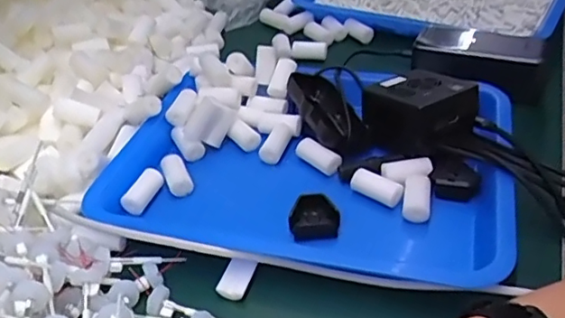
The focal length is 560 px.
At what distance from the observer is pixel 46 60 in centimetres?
59.4

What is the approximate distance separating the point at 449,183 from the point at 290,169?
14.2cm

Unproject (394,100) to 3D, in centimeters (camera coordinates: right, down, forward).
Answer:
(9.6, -5.0, 48.4)

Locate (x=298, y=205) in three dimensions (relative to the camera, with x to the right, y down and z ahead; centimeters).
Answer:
(1.3, 3.8, 45.9)

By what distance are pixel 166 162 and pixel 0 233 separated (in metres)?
0.152

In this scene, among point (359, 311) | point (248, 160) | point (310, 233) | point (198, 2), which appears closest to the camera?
point (359, 311)

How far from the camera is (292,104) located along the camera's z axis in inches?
21.87

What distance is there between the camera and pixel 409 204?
447 mm

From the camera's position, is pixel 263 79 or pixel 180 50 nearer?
pixel 263 79

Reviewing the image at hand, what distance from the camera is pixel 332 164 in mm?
497

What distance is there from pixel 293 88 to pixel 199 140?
104 mm

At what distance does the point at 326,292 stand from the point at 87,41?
401mm

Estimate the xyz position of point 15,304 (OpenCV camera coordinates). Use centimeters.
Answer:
(-16.3, 8.9, 34.4)

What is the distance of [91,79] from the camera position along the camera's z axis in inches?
23.05

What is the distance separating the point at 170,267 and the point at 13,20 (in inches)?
14.20

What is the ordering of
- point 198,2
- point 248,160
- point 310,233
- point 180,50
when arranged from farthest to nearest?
1. point 198,2
2. point 180,50
3. point 248,160
4. point 310,233

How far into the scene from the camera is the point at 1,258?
15.06 inches

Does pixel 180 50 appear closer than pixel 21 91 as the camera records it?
No

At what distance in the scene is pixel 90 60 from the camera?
23.19 inches

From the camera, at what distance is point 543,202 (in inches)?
17.19

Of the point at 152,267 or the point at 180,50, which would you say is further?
the point at 180,50

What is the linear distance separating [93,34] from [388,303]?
1.442ft

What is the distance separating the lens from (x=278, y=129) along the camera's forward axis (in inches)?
21.32
